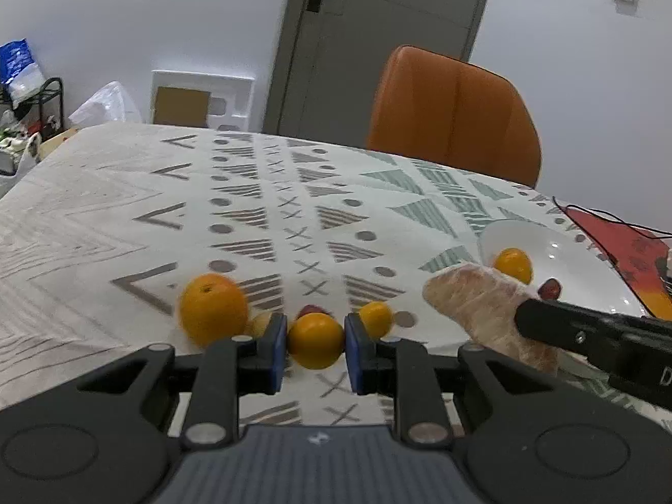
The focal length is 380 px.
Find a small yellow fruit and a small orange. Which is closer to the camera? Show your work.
Small yellow fruit: pixel (513, 261), depth ≈ 29.6 cm
Small orange: pixel (212, 311), depth ≈ 19.5 cm
Depths: 19.5 < 29.6
Answer: small orange
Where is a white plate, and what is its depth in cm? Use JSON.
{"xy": [592, 284], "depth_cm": 32.6}
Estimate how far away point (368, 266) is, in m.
0.297
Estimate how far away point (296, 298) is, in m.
0.251
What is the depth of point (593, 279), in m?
0.327
